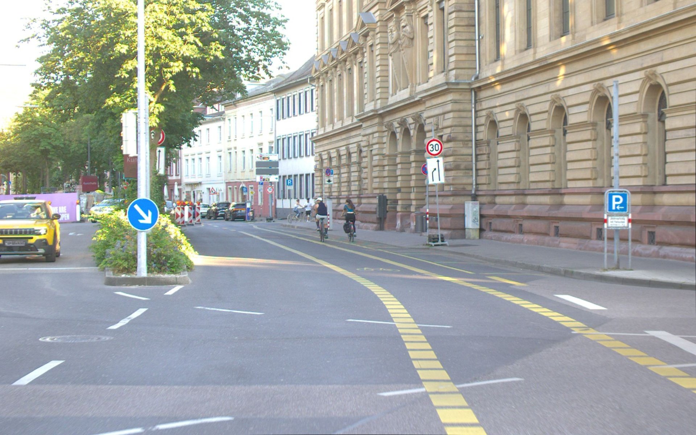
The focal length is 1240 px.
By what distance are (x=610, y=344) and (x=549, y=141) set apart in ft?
86.7

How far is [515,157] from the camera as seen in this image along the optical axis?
42832mm

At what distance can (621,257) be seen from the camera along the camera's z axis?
3140 centimetres

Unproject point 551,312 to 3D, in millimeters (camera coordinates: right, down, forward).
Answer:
(2841, 1366, 17133)

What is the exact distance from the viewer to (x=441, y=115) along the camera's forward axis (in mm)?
49255

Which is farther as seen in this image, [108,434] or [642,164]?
[642,164]

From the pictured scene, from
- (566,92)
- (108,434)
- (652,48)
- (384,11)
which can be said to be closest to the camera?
(108,434)

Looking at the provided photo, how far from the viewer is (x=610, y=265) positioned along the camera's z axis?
28.4 metres

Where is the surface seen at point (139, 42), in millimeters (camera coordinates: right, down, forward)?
(-5375, -4417, 32372)

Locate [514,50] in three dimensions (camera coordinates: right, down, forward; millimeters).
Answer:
(5862, -5630, 43176)

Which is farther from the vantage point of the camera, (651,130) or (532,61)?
(532,61)

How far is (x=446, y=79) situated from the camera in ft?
159

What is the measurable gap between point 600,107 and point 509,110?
8.63 m

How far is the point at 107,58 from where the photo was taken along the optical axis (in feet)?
113

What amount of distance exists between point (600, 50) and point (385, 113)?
2580 cm

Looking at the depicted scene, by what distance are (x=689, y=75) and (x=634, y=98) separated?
3.57 m

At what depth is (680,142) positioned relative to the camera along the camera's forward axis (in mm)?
29685

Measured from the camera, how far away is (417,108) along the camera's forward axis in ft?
179

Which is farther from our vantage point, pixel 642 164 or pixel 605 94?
pixel 605 94

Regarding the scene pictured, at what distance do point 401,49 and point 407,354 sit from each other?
44121 mm

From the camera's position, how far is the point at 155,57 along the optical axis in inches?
1461

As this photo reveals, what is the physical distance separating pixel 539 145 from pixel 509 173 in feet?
16.6

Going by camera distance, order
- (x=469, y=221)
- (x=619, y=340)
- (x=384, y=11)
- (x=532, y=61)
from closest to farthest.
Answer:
(x=619, y=340), (x=532, y=61), (x=469, y=221), (x=384, y=11)
